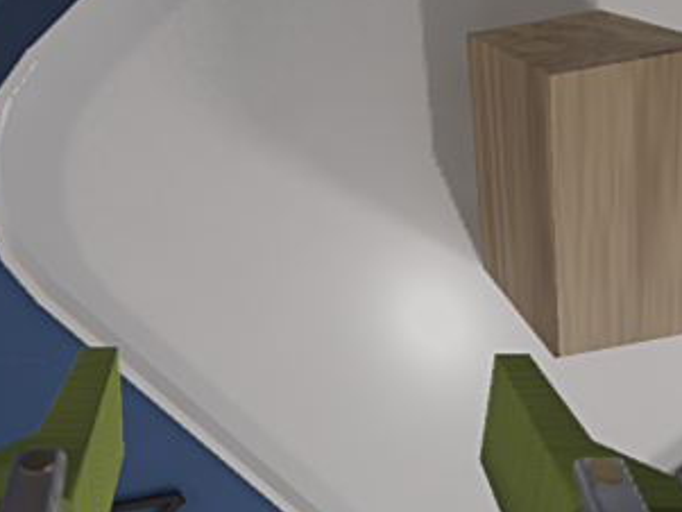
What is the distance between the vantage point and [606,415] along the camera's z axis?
32.9 centimetres

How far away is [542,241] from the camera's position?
0.751 ft

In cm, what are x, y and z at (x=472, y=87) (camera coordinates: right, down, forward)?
(4.1, -5.4, 26.2)

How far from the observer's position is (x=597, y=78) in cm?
20.6

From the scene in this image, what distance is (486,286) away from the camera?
297 mm

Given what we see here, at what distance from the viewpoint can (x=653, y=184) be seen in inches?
8.68

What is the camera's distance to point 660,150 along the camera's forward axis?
21.7cm

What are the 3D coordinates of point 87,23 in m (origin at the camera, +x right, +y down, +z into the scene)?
(-0.076, -0.070, 0.236)

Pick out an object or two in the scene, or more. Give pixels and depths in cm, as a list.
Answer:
- block [594, 175]: 21.7 cm
- tray [338, 150]: 26.6 cm

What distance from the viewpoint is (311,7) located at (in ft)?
0.806

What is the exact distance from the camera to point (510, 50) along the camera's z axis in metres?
0.228
